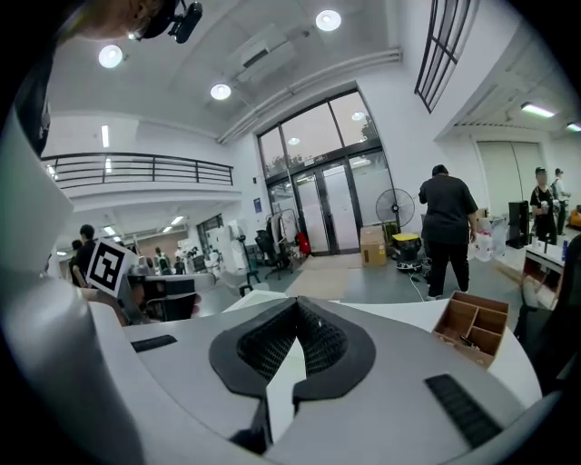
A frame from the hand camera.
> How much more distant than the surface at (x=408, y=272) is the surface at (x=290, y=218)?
1.82 meters
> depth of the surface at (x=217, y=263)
5.02 meters
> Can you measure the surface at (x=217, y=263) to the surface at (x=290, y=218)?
3.70 meters
